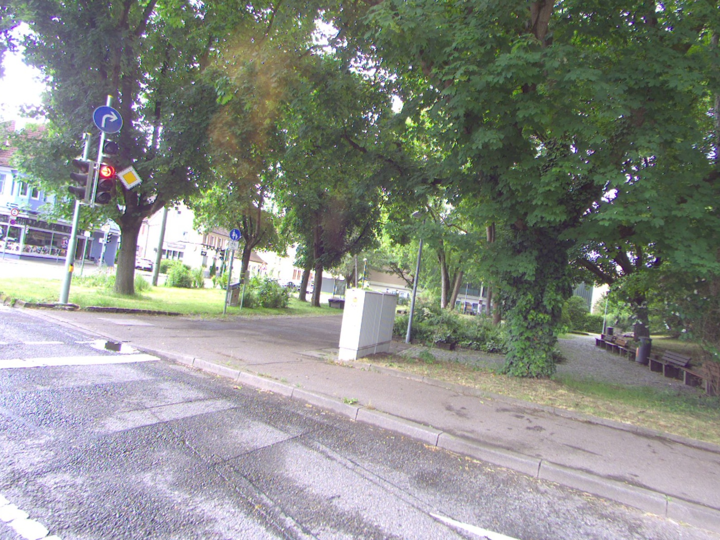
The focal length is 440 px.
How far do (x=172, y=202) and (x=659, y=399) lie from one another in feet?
55.5

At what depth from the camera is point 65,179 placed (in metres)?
14.3

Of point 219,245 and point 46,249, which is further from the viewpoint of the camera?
point 219,245

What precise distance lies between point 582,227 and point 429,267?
3784 centimetres

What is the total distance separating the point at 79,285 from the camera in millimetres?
19406

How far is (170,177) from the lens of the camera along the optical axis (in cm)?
1496

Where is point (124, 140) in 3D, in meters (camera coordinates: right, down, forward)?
(-7.54, -3.99, 14.86)

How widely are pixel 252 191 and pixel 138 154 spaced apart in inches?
182

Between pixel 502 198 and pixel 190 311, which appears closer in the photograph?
pixel 502 198

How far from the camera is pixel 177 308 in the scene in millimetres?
14854

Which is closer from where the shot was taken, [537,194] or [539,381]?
[537,194]

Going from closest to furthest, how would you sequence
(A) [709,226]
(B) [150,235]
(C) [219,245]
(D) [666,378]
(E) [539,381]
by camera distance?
(A) [709,226]
(E) [539,381]
(D) [666,378]
(B) [150,235]
(C) [219,245]

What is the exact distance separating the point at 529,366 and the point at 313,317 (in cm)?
1338

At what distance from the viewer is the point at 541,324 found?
828cm

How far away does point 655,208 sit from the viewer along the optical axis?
18.5 ft

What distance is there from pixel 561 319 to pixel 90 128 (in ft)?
44.3

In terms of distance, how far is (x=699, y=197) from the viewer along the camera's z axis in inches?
238

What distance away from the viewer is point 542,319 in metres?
8.19

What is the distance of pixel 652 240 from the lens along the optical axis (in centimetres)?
593

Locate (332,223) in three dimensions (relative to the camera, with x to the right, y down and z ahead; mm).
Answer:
(-1526, -2492, 25400)

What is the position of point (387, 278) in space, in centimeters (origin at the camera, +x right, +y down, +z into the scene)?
(459, 141, 7239)

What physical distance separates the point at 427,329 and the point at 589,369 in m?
5.11

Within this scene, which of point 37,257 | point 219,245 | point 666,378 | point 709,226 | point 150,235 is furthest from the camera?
point 219,245
